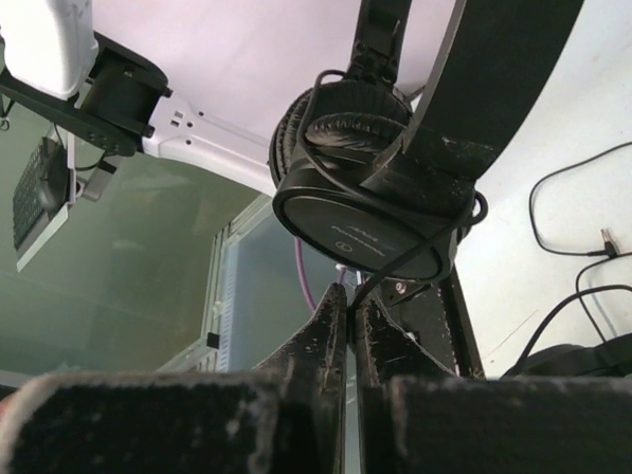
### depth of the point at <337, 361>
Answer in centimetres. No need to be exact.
8

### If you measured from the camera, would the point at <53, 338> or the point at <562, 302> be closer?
point at <562, 302>

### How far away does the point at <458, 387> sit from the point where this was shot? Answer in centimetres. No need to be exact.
3

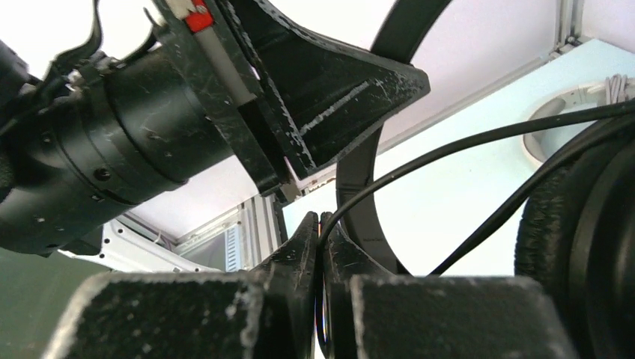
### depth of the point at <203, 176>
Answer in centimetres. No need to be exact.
72

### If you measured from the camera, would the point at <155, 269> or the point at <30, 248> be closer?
point at <30, 248>

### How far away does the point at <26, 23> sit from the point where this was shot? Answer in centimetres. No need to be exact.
48

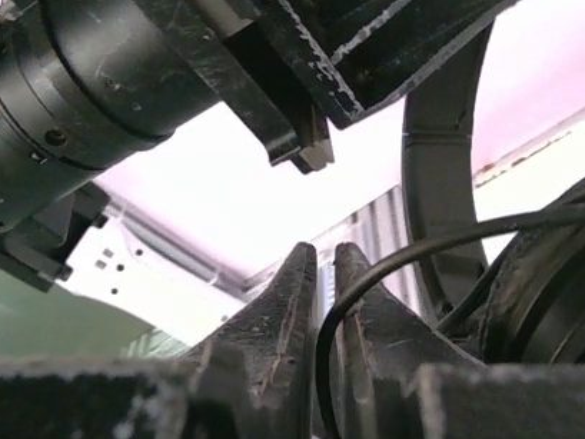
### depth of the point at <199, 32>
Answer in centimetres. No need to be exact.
15

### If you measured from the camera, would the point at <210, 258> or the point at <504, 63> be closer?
point at <504, 63>

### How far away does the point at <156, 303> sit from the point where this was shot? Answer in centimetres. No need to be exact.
50

